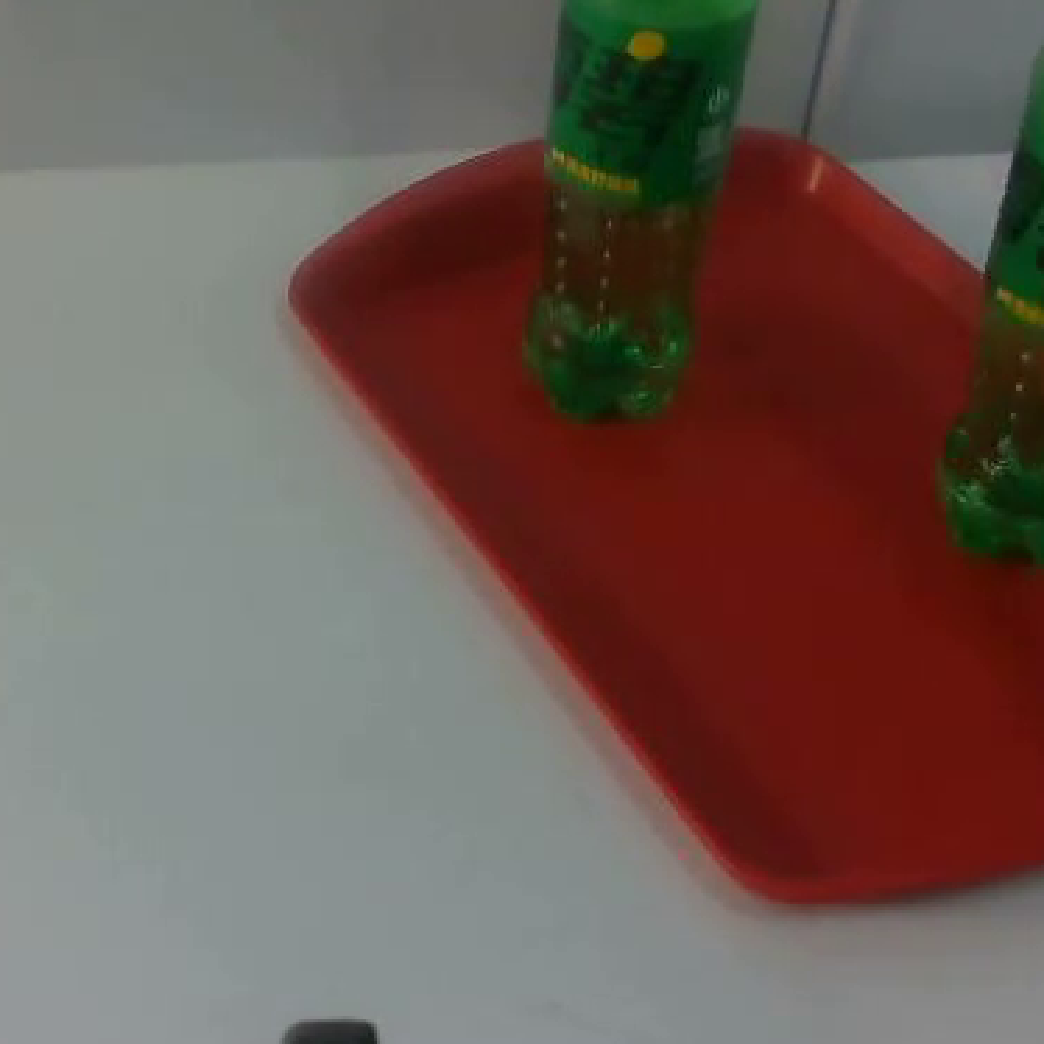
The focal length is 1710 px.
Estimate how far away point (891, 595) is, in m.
0.57
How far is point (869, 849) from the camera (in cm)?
50.2
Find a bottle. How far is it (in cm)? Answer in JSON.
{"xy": [654, 37], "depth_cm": 52.0}
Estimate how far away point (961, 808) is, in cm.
51.3
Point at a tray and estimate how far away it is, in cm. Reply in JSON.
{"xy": [877, 713], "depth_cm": 53.8}
